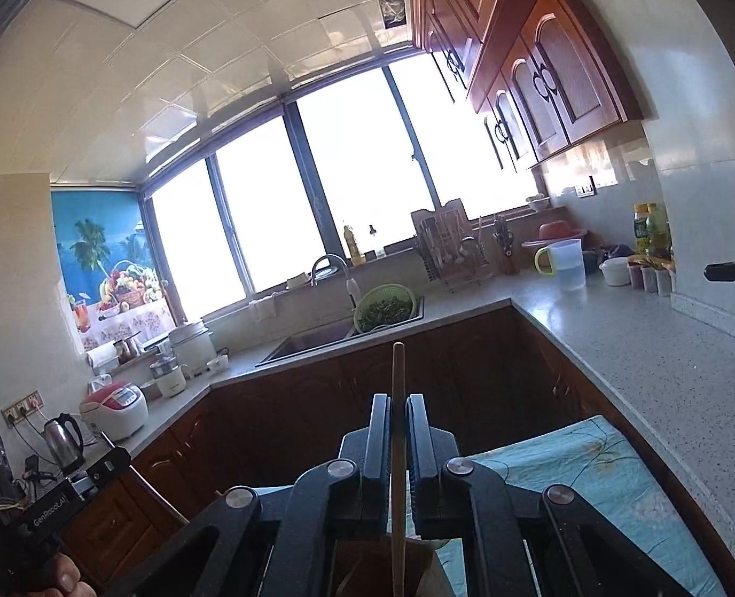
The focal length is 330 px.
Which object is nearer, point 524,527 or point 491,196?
point 524,527

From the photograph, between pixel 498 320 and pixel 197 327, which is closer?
pixel 498 320

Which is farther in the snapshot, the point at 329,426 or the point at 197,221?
the point at 197,221

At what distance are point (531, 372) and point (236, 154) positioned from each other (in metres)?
2.171

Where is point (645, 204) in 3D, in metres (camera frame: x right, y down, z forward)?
(0.873, -0.320, 0.738)

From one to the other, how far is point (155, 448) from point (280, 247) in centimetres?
144.8

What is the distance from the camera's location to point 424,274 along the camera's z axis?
5.829 feet

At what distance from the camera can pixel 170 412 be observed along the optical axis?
3.801ft

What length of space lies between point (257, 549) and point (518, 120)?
5.122 ft

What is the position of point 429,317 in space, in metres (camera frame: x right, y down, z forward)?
(0.242, 0.073, 1.268)

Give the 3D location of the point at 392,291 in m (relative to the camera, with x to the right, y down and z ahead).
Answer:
(0.122, -0.036, 1.623)

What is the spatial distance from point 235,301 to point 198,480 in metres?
1.251

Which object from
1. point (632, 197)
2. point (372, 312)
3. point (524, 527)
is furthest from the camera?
point (372, 312)

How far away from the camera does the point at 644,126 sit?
18.25 inches

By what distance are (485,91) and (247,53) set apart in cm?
120.4

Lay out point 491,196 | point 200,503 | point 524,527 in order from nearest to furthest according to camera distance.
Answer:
point 524,527, point 200,503, point 491,196

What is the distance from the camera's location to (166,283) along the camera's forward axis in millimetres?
2131

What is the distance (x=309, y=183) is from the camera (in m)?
1.976

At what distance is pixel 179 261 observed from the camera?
216.1cm

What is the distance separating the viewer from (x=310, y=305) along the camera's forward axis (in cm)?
195.9

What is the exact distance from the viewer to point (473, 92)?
1341 millimetres

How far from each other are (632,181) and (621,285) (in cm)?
43.0

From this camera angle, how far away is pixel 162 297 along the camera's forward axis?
6.783 feet
